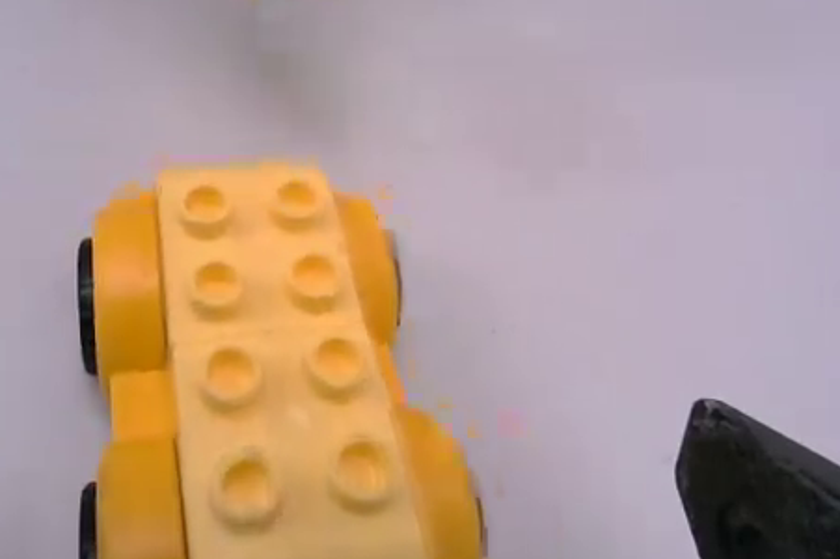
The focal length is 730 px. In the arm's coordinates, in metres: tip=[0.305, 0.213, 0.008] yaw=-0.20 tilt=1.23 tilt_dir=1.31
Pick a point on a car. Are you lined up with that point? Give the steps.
Car: pixel (263, 377)
Going straight down, the gripper lands at: (316, 470)
Gap right in the picture ≈ -0.008 m
Gap up in the picture ≈ 0.014 m
Picture right, in the arm's axes = (cos(yaw), sin(yaw)) = (cos(-0.20), sin(-0.20)) = (0.980, -0.199)
Picture up, in the arm's axes = (-sin(yaw), cos(yaw)) = (0.199, 0.980)
Move = gap right · picture right + gap up · picture up = -0.008 · (0.980, -0.199) + 0.014 · (0.199, 0.980) = (-0.005, 0.015) m
Target = tip + move = (0.305, 0.213) + (-0.005, 0.015) = (0.300, 0.228) m
Distance to move = √((-0.005)² + 0.015²) = 0.016 m
Lined up (within 0.02 m)? 0.016 < 0.02, so yes
